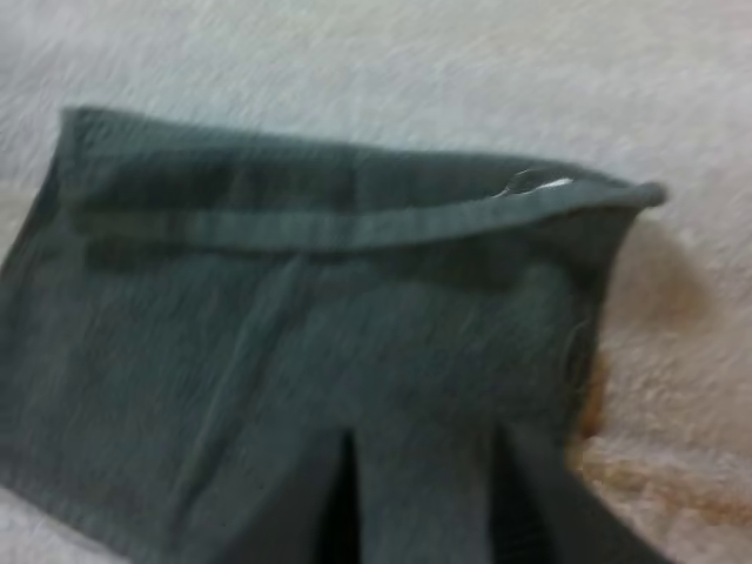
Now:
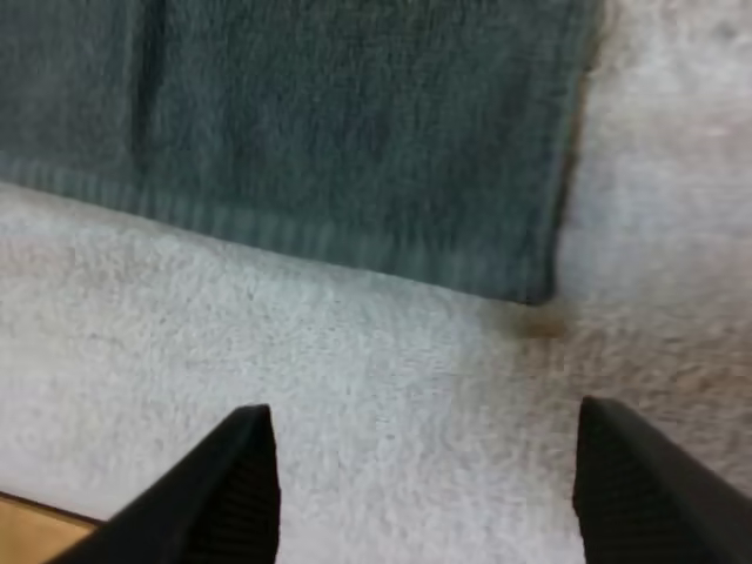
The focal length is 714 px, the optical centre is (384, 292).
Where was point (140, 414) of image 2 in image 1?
out of view
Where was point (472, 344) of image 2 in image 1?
out of view
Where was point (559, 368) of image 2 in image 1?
out of view
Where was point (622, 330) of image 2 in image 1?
out of view
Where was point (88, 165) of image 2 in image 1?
[122, 522]
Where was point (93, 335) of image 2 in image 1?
out of view
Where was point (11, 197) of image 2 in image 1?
[29, 521]
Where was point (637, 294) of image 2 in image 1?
out of view
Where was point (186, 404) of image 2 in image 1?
out of view
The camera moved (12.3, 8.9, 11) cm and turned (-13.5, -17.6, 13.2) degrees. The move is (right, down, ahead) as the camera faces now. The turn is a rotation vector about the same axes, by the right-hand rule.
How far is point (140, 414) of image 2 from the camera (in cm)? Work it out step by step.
Same point in image 1: out of view, so can't triangulate
Estimated depth ≈ 28.1 cm
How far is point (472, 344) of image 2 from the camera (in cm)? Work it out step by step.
Same point in image 1: out of view, so can't triangulate
Estimated depth ≈ 20.9 cm
